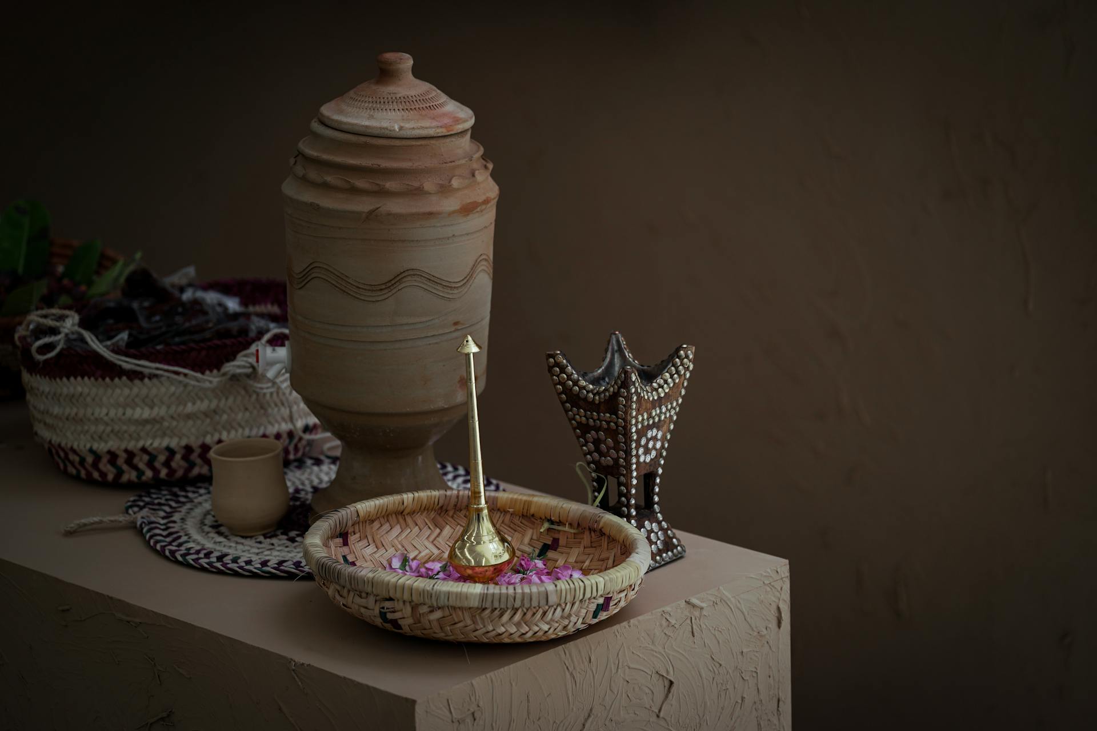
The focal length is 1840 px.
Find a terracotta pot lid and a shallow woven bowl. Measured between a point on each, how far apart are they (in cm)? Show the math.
Terracotta pot lid: pixel (396, 105), depth ≈ 172.6 cm
Shallow woven bowl: pixel (475, 605), depth ≈ 148.1 cm
Gap across the image ≈ 44.6 cm
Depth gap = 172.6 − 148.1 = 24.5 cm
Straight-line distance = √(gap across the image² + depth gap²) = √(44.6² + 24.5²) = 50.9 cm
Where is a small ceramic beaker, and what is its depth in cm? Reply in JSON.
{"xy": [248, 486], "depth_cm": 184.3}
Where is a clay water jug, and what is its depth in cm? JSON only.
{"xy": [387, 276], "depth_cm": 171.6}
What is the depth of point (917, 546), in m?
2.492
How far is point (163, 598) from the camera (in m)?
1.712
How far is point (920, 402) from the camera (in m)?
2.471
